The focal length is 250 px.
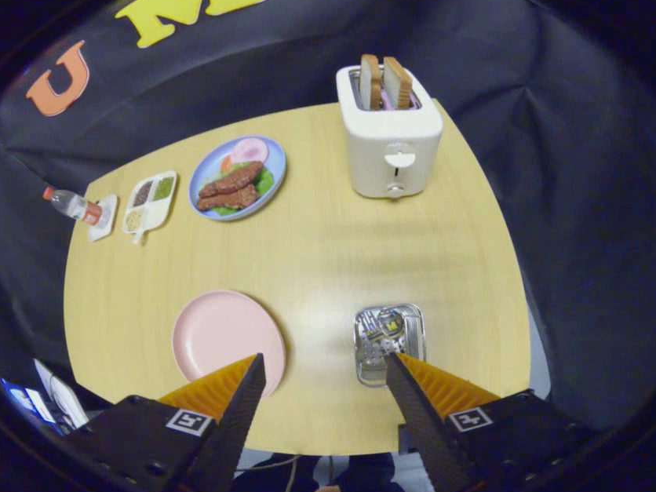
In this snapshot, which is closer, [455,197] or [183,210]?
[455,197]

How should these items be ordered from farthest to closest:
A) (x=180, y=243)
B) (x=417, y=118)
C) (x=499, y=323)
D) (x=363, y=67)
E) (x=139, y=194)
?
(x=139, y=194) → (x=180, y=243) → (x=499, y=323) → (x=363, y=67) → (x=417, y=118)

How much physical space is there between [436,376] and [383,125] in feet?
0.946

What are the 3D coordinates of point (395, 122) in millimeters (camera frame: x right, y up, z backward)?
(80, 170, -261)

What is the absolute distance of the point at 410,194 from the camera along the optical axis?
1.346 ft

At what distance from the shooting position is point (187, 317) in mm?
361

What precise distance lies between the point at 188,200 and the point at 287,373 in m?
0.432

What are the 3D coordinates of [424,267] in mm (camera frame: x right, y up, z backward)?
(146, -38, -364)

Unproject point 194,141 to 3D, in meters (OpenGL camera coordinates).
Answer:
(-0.355, 0.320, -0.548)

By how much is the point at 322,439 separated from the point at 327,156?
574 millimetres

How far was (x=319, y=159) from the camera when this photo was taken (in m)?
0.464

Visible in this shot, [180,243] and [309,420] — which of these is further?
[180,243]

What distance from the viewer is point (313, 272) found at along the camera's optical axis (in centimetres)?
38.7

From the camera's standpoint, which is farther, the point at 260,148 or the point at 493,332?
the point at 260,148

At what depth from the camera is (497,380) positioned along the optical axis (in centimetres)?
27.2

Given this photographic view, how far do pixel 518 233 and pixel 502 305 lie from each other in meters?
0.768

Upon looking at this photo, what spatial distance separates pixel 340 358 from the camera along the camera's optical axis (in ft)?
1.088

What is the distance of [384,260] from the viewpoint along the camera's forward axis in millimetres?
378

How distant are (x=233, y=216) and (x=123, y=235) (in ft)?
1.150

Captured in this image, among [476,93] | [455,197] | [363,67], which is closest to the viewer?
[363,67]

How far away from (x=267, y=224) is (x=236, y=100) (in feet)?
1.485

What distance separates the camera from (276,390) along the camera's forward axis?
319 mm

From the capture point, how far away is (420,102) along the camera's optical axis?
27.1 centimetres
